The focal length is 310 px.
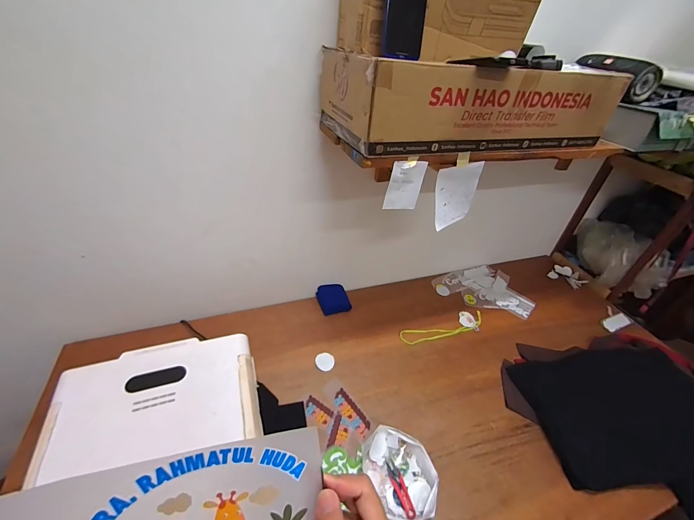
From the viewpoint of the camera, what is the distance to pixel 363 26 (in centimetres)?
56.6

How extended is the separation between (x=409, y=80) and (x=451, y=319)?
901mm

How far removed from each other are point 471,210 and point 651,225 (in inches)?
34.64

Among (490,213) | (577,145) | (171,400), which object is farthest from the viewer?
(490,213)

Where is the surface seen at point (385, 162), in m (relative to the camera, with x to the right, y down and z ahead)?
(0.075, -0.189, 0.603)

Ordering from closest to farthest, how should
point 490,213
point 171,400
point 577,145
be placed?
1. point 171,400
2. point 577,145
3. point 490,213

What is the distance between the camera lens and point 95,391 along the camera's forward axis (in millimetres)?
672

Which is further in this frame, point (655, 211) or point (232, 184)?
point (655, 211)

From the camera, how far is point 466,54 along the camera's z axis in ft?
2.104

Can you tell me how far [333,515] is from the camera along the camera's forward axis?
0.238 meters

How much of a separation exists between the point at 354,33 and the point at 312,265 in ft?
2.431

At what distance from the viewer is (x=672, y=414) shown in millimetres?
896

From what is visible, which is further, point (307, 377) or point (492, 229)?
point (492, 229)

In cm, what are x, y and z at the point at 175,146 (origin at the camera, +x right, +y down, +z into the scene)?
(-46.7, -30.9, 84.5)

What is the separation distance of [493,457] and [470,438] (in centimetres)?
6.6

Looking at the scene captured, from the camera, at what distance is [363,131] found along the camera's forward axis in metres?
0.566

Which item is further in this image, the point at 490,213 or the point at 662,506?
the point at 490,213

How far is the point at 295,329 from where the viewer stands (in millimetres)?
1099

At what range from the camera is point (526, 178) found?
1.248 meters

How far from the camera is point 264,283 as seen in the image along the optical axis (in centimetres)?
113.3

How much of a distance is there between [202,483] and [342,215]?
3.078 feet

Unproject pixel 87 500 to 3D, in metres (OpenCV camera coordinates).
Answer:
(-0.168, 0.155, 0.201)

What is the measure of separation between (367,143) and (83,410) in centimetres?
78.7
